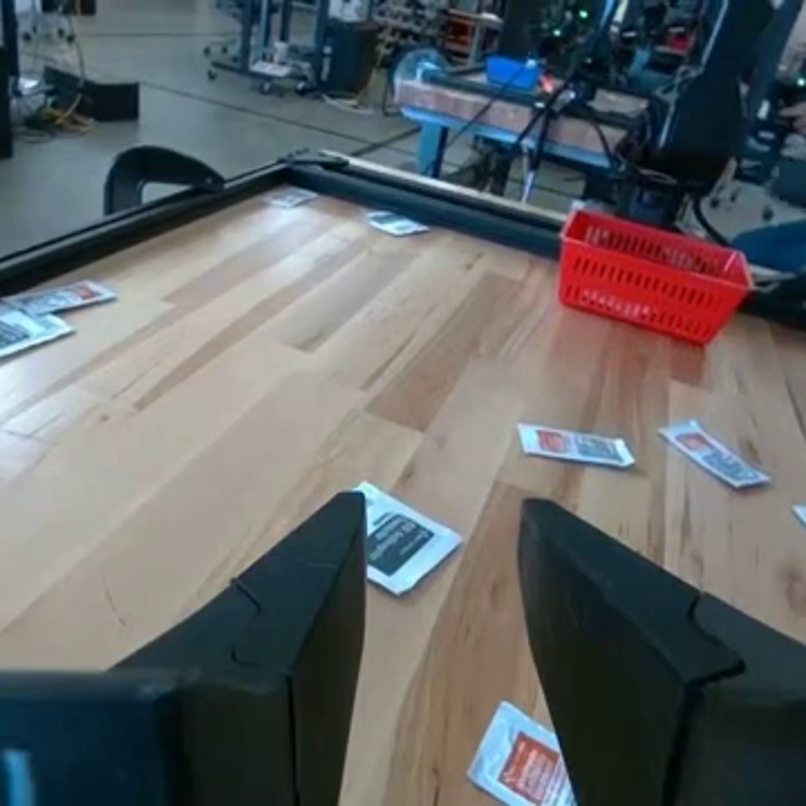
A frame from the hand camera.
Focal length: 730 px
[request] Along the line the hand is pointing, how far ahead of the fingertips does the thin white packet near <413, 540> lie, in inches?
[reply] About 7.5 inches.
